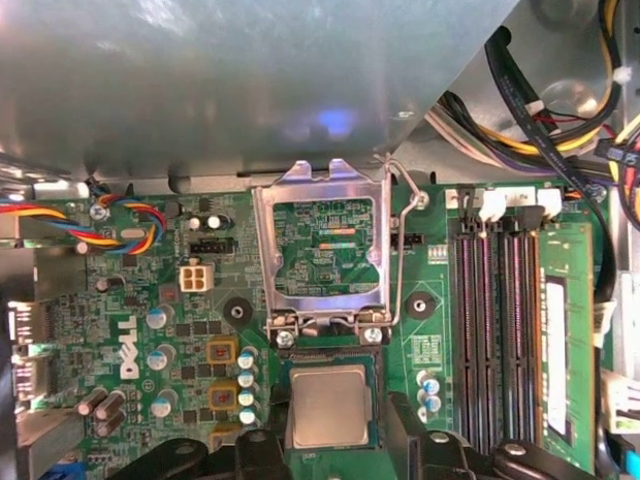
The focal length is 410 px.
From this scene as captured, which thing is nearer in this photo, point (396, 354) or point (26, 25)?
point (26, 25)

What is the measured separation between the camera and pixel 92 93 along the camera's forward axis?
3.08 inches

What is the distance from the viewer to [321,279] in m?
0.167

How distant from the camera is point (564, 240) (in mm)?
141

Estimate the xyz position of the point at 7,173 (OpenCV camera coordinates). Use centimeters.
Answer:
(-11.5, -2.4, 14.9)

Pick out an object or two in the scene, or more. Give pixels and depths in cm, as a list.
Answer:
- cpu (329, 404): 15.8 cm
- green motherboard (171, 333): 16.7 cm

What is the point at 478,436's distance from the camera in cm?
16.1

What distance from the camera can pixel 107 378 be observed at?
6.55 inches

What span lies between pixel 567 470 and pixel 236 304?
0.120 meters

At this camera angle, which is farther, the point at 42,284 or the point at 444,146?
the point at 444,146

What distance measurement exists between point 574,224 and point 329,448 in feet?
0.399

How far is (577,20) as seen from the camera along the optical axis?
0.179m

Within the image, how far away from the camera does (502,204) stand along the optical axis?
15.1 cm

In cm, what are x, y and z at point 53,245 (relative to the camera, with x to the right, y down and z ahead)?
(-10.2, 0.2, 15.5)

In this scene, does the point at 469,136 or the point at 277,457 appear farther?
the point at 469,136

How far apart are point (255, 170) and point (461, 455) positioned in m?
0.124

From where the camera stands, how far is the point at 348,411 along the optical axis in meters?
0.159

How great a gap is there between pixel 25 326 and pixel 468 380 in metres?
0.177
